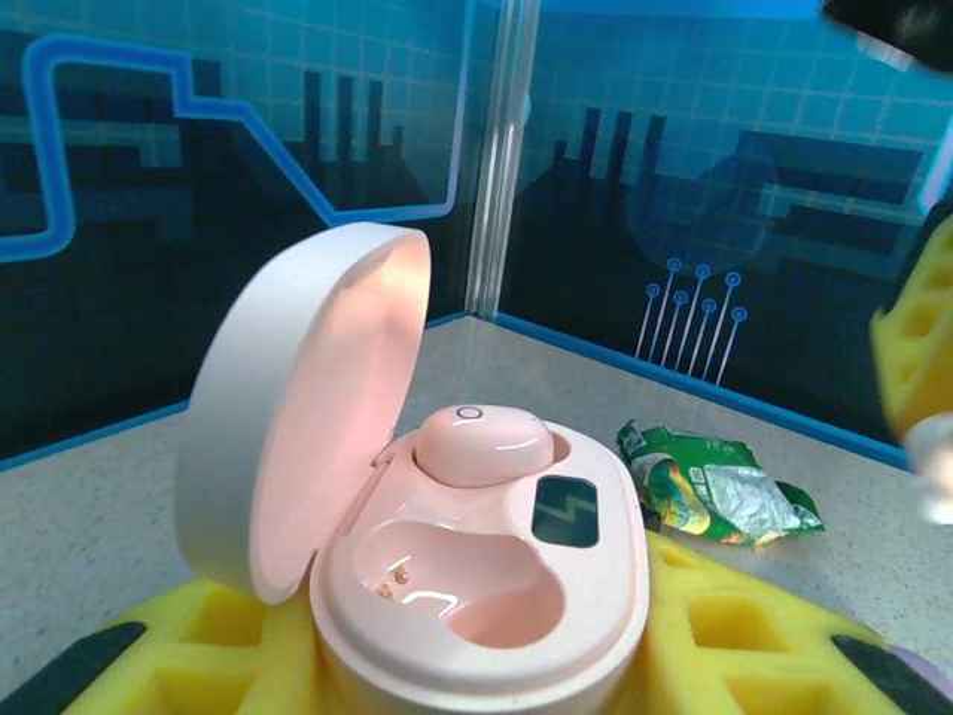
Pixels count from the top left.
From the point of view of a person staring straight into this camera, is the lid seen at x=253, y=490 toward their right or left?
right
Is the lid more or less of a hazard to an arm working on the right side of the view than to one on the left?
less
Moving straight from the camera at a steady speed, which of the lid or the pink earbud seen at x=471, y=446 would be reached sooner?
the lid
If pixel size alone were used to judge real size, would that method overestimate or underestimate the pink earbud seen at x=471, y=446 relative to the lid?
underestimate
